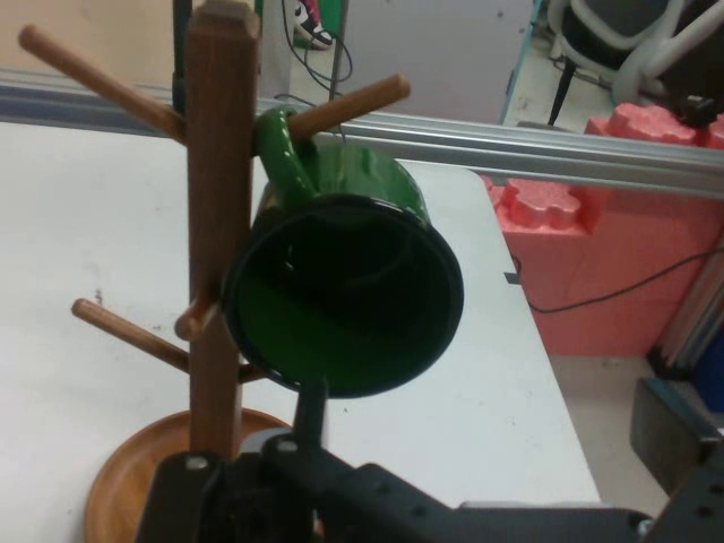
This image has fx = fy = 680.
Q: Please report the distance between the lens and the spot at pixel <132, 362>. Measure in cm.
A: 51.4 cm
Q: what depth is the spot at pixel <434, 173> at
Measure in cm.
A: 80.5 cm
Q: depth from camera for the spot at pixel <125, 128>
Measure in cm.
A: 90.7 cm
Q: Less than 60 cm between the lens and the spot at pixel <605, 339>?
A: nope
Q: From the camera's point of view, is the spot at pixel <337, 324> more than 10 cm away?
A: yep
